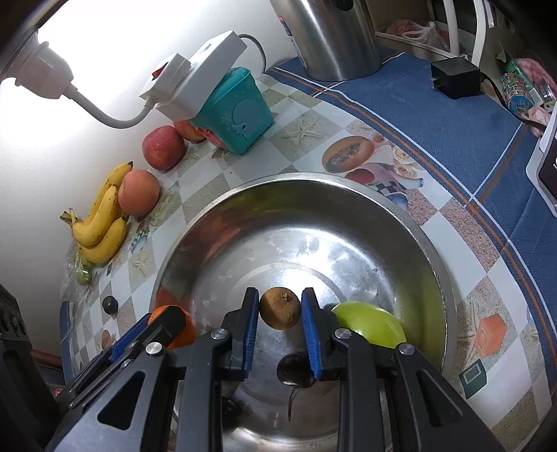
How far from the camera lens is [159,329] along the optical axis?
0.110 m

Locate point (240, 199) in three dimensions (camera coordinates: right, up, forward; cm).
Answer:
(-3.1, 3.3, 17.3)

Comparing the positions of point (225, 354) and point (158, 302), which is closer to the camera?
point (225, 354)

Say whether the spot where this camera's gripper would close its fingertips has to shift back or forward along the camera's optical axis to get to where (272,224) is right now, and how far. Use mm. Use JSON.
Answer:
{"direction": "forward", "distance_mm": 49}

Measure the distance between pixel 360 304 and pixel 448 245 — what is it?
81mm

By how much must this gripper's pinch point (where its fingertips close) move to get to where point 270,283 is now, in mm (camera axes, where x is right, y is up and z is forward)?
(-7, 2, 38)

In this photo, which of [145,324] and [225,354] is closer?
[225,354]

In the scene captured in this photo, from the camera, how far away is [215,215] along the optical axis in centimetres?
17.9

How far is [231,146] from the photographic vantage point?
0.747 feet

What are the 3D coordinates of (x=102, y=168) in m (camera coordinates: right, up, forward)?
(-0.358, 0.145, 0.310)

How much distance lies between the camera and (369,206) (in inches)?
4.92

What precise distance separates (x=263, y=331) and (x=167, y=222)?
193mm

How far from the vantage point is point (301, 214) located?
0.544 ft

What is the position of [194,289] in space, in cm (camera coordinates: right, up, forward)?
(-7.9, -4.8, 18.9)

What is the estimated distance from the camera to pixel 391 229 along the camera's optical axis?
11.7 cm

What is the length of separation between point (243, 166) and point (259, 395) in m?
0.228

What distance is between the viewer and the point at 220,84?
0.168 m

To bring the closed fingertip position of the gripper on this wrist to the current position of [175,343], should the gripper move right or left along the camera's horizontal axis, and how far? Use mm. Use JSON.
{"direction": "left", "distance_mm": 72}

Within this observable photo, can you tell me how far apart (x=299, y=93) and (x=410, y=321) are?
0.296 meters

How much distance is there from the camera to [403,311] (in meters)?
0.115

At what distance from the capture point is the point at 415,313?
0.348 feet

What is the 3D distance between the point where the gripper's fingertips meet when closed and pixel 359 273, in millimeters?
59

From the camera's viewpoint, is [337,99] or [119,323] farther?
[119,323]

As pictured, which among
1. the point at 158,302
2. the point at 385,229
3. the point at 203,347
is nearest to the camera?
the point at 203,347

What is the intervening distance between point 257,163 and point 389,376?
222 millimetres

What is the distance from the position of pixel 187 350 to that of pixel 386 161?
19.3 cm

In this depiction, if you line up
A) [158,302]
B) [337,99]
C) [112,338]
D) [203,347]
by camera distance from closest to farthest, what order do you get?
[203,347] < [158,302] < [337,99] < [112,338]
